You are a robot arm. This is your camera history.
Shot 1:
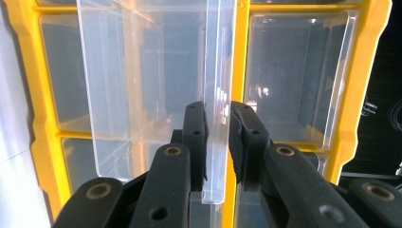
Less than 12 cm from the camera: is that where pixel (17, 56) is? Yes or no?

no

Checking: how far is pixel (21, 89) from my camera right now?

20.1 cm

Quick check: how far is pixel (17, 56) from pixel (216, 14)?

21.4 cm

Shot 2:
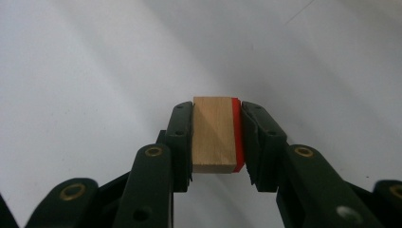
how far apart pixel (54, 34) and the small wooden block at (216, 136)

14.7 cm

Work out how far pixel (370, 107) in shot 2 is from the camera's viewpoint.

12.5 cm

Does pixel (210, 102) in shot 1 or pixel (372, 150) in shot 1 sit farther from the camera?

pixel (372, 150) in shot 1

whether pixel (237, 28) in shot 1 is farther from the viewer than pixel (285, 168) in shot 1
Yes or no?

yes

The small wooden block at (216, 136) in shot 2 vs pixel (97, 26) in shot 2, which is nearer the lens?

the small wooden block at (216, 136) in shot 2

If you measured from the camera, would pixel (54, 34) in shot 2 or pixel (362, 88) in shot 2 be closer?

pixel (362, 88) in shot 2

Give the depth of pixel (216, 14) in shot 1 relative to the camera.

8.5 cm

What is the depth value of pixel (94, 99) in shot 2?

13.6 cm

